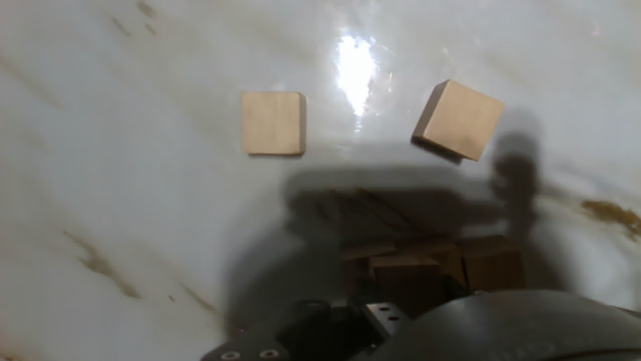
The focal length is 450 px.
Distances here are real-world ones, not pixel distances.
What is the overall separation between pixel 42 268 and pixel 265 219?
0.436 feet

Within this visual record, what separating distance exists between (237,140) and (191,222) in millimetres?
53

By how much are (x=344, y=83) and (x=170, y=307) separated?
0.162 m

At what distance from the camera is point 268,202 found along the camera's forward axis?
25.5 cm

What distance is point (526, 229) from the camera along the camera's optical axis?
0.833 ft

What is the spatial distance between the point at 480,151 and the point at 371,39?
8.3 cm

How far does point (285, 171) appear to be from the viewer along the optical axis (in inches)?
9.96

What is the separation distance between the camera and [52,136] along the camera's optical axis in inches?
9.97

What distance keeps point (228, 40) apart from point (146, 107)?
59 mm

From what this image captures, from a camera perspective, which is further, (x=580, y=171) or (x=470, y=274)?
(x=580, y=171)

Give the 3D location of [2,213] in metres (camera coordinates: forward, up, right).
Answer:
(0.259, -0.018, -0.185)

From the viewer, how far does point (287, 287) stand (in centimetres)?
26.1

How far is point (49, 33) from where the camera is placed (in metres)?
0.247

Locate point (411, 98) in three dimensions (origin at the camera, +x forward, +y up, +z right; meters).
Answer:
(0.247, 0.045, 0.046)

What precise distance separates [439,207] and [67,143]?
0.690 ft

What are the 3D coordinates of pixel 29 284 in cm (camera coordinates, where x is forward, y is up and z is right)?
(26.4, -5.9, -17.3)

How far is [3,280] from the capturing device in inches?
10.39

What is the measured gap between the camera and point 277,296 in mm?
261

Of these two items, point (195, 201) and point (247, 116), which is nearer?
point (247, 116)

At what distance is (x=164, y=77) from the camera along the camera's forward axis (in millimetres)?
248
